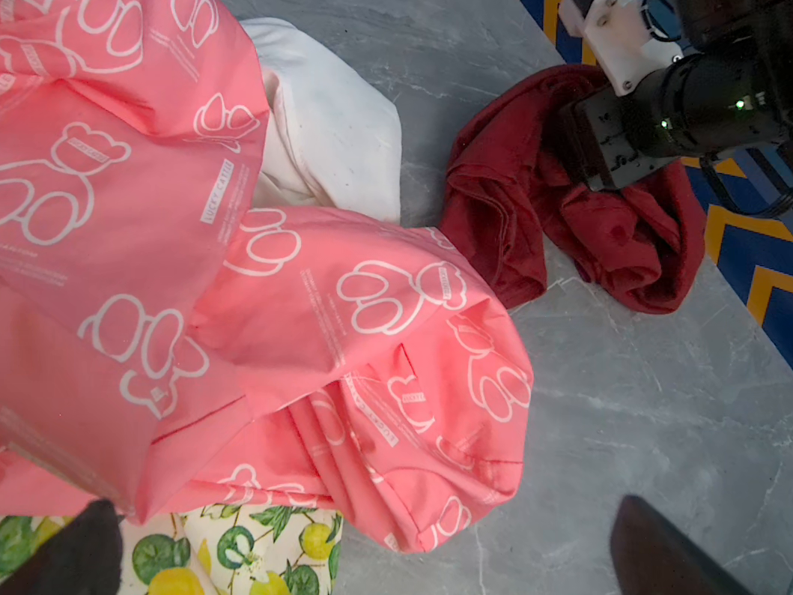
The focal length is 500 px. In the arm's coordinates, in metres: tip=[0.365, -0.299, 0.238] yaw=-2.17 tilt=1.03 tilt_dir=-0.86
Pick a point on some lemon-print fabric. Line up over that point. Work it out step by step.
Lemon-print fabric: pixel (230, 574)
Going straight down, the gripper lands at: (217, 540)
Gap right in the picture: about 0.009 m
Gap up in the picture: about -0.015 m
Picture right, in the arm's axes = (cos(yaw), sin(yaw)) = (cos(-2.17), sin(-2.17)) = (-0.564, -0.826)
Picture up, in the arm's axes = (-sin(yaw), cos(yaw)) = (0.826, -0.564)
Move = gap right * picture right + gap up * picture up = 0.009 * (-0.564, -0.826) + (-0.015) * (0.826, -0.564) = (-0.017, 0.001) m
Target = tip + move = (0.365, -0.299) + (-0.017, 0.001) = (0.348, -0.298) m
Distance to move = sqrt((-0.017)^2 + 0.001^2) = 0.017 m
Lined up to begin with (within 0.02 m)? 0.017 < 0.02, so yes
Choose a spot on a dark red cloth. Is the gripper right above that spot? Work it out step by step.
Dark red cloth: pixel (634, 234)
Going straight down, the gripper lands at: (217, 540)
Gap right in the picture: about 0.296 m
Gap up in the picture: about 0.200 m
Picture right, in the arm's axes = (cos(yaw), sin(yaw)) = (cos(-2.17), sin(-2.17)) = (-0.564, -0.826)
Picture up, in the arm's axes = (-sin(yaw), cos(yaw)) = (0.826, -0.564)
Move = gap right * picture right + gap up * picture up = 0.296 * (-0.564, -0.826) + 0.200 * (0.826, -0.564) = (-0.002, -0.357) m
Target = tip + move = (0.365, -0.299) + (-0.002, -0.357) = (0.363, -0.656) m
Distance to move = sqrt((-0.002)^2 + (-0.357)^2) = 0.357 m
Lined up (within 0.02 m)? 0.357 >= 0.02, so no
